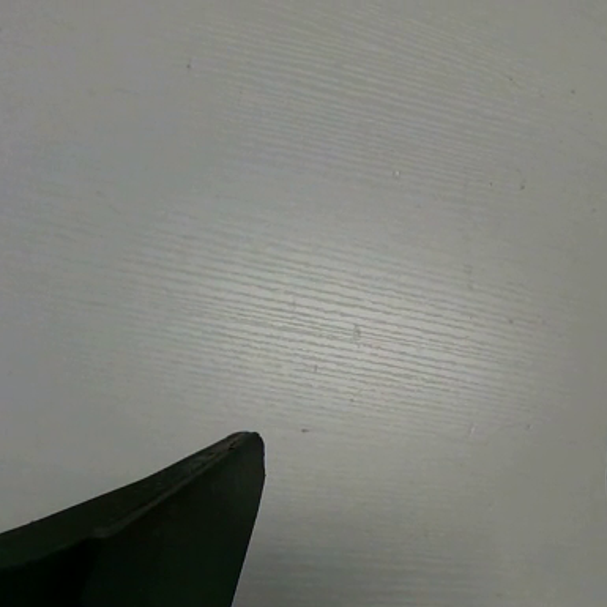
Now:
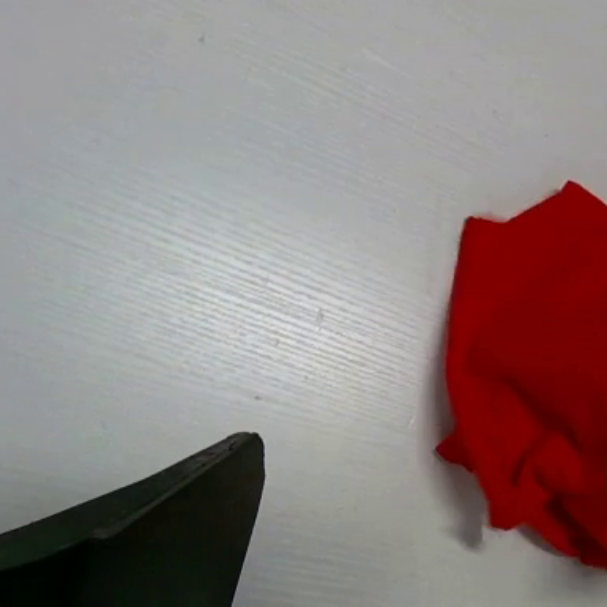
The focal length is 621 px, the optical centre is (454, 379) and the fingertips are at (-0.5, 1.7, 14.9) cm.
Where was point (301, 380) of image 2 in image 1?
[347, 404]
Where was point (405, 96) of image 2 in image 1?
[413, 83]
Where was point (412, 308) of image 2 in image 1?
[454, 307]
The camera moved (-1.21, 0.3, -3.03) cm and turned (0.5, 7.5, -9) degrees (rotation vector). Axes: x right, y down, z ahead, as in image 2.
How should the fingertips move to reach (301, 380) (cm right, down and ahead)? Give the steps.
In image 1: (347, 404)
Lens distortion: small
Without the rotation = (347, 404) rotated by (-0.5, -7.5, 9) degrees = (258, 386)
Disparity in x = 258 - 301 = -43 px
Pixels from centre = 258 - 454 = -196 px
Depth = (focal length · move right - pixels from centre · move ahead) / disparity = (621 · (-1.21) - (-196) · (-3.03)) / (-43) = (-751.41 - 593.88) / (-43) = -1345.29 / (-43) = 31.3 cm
Right of the camera = (x - centre x) · depth / focal length = (301 - 454) · 31.3 / 621 = -7.7 cm
Down from the camera = (y - centre y) · depth / focal length = (380 - 379) · 31.3 / 621 = 0.1 cm
Offset = (right, down, depth) - fingertips = (-7.7, 0.1, 31.3) - (-0.5, 1.7, 14.9) = (-7.2, -1.6, 16.4) cm
Between the fingers? no
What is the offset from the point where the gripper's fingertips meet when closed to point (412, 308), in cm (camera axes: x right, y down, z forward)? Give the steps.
In image 1: (454, 307)
Lens distortion: small
Without the rotation = (454, 307) rotated by (-0.5, -7.5, 9) degrees = (384, 306)
Disparity in x = 384 - 412 = -28 px
Pixels from centre = 384 - 454 = -70 px
Depth = (focal length · move right - pixels from centre · move ahead) / disparity = (621 · (-1.21) - (-70) · (-3.03)) / (-28) = (-751.41 - 212.1) / (-28) = -963.51 / (-28) = 34.4 cm
Right of the camera = (x - centre x) · depth / focal length = (412 - 454) · 34.4 / 621 = -2.3 cm
Down from the camera = (y - centre y) · depth / focal length = (308 - 379) · 34.4 / 621 = -3.9 cm
Offset = (right, down, depth) - fingertips = (-2.3, -3.9, 34.4) - (-0.5, 1.7, 14.9) = (-1.8, -5.6, 19.5) cm
Between the fingers? no
